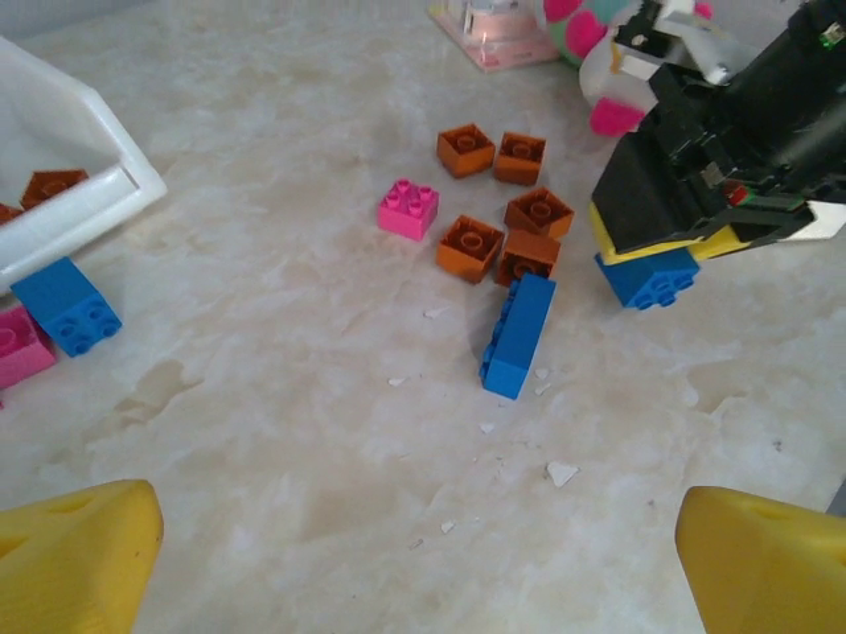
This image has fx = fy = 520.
Which should a helper touch first if told to work through the objects from left to right in this photo, the blue lego located at (60, 297) or the stray blue brick located at (651, 280)?

The blue lego

Turn the photo upside down with a half-turn. Is the stray blue brick located at (651, 280) then to the right or left of the brown lego located at (468, 250)?

Left

If this photo were mirrored by mistake, on which side of the blue lego located at (60, 297) would the brown lego located at (468, 250) appear, left or right?

Left

